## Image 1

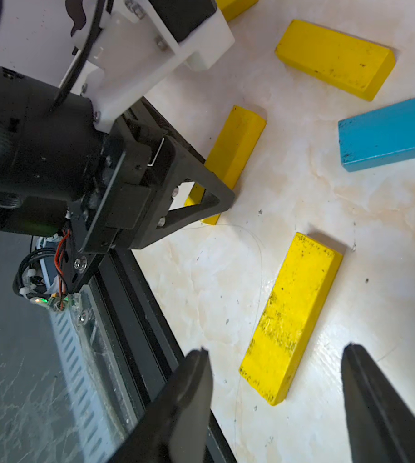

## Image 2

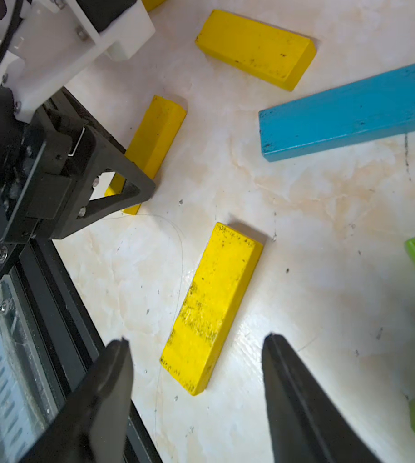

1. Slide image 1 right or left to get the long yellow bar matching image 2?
left
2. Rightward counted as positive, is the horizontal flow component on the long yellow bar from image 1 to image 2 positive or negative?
negative
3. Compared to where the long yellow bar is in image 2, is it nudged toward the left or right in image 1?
right
